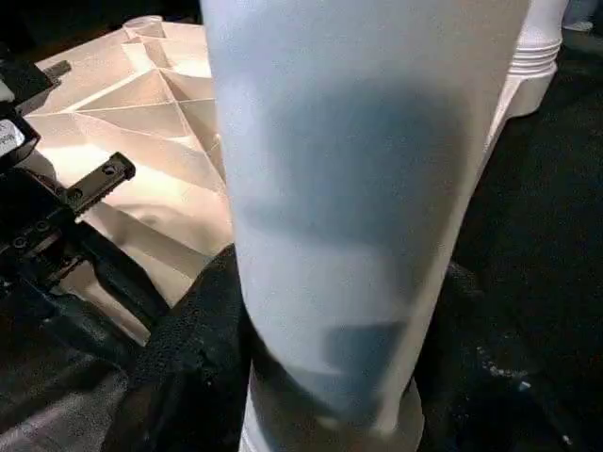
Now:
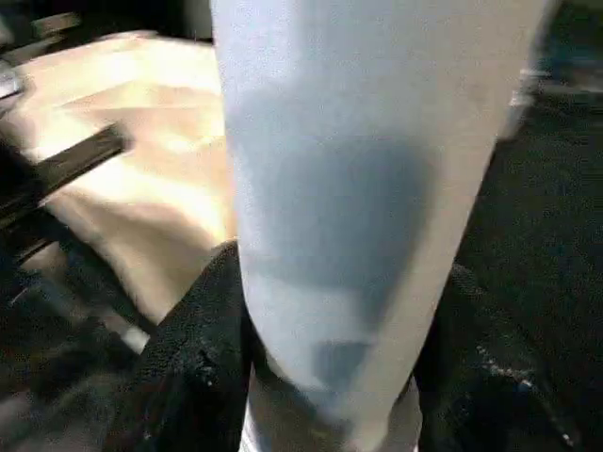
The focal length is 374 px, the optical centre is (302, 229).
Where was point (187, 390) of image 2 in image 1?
on the gripper
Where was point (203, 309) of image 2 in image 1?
on the gripper
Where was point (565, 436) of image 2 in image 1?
on the gripper
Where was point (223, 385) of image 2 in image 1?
on the gripper
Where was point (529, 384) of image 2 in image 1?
on the gripper
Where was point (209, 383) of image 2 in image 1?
on the gripper
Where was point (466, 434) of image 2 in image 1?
on the gripper
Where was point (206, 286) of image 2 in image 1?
on the gripper
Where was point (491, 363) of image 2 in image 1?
on the gripper
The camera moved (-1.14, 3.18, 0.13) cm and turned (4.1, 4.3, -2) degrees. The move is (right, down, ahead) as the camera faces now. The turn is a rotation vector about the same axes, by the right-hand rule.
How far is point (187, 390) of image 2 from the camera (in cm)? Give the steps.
Match in image 1: it moves with the camera, so can't triangulate
Estimated depth ≈ 5.6 cm
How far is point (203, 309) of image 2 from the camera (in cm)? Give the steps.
Match in image 1: it moves with the camera, so can't triangulate
Estimated depth ≈ 6.8 cm
